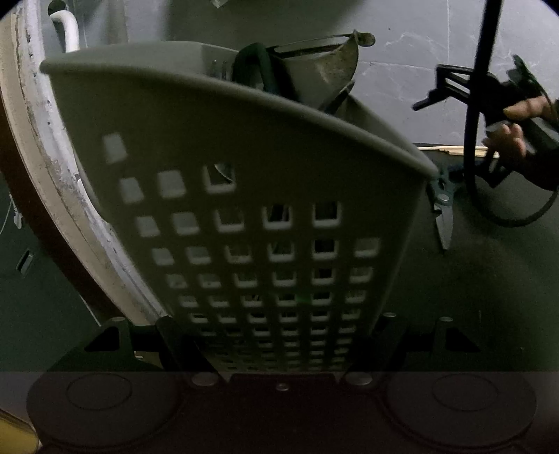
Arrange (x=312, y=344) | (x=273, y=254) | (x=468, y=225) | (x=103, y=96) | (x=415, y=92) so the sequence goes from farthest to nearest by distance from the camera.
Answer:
(x=415, y=92), (x=468, y=225), (x=312, y=344), (x=273, y=254), (x=103, y=96)

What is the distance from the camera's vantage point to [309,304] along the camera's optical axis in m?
0.073

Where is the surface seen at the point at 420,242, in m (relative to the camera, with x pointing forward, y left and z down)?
(0.265, -0.152, 0.004)

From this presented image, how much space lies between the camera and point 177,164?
0.047 meters

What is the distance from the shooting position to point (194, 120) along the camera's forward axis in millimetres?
42

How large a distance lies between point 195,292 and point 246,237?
1.00 inches

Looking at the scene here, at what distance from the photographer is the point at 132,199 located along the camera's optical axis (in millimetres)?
51

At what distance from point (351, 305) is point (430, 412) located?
0.040 meters

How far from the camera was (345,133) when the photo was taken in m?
0.043

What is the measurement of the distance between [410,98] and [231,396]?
44.5cm

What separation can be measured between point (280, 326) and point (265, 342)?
1.2 cm

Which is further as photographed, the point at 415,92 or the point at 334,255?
the point at 415,92

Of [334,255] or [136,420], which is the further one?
[334,255]

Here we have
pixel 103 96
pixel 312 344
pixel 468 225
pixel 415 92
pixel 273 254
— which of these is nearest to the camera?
pixel 103 96

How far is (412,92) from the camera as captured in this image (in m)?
0.334

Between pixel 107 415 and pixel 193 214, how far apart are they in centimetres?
5.2

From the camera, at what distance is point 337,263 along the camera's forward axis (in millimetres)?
64

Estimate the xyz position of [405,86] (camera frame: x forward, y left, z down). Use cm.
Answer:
(33.0, -19.3, -24.1)

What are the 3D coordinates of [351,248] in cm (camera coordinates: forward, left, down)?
(6.1, -1.6, 0.2)

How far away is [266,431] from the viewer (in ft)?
0.136

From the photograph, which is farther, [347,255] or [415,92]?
[415,92]

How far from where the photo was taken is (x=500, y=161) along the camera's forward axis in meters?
0.216
